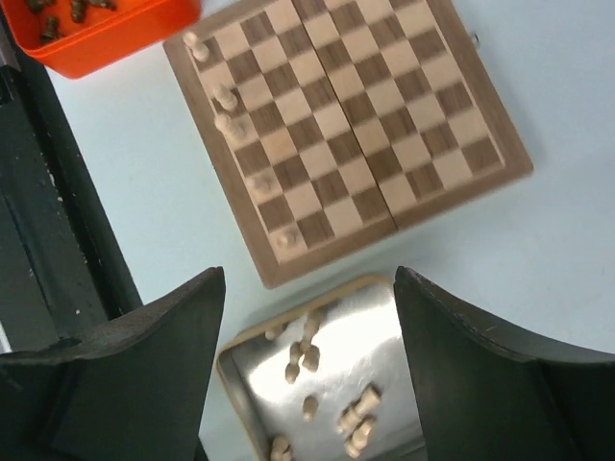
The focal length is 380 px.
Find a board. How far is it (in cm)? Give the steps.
Location: (375, 122)
Opposite edges: (212, 164), (472, 48)
Size in pixels = sqrt((472 - 212)^2 + (164 - 48)^2) = 285 px
True size ≈ 28.4 cm
Depth = focal length * true size / size in pixels = 380 * 28.4 / 285 = 37.9 cm
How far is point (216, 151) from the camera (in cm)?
38.6
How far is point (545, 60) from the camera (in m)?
0.381
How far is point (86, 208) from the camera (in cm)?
43.5
